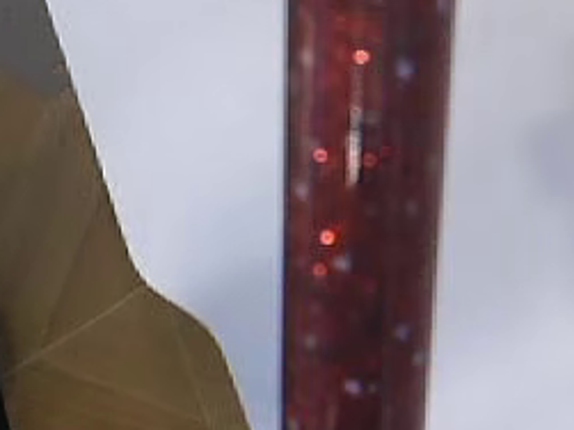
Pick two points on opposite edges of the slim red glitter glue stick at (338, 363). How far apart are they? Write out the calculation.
Actual span ≈ 1.3 cm
Edge pixels: (284, 362), (426, 365)
Apparent span = √((426 - 284)² + (365 - 362)²) = 142 px
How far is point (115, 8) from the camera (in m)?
0.504
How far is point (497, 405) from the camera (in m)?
0.372
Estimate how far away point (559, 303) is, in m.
0.370
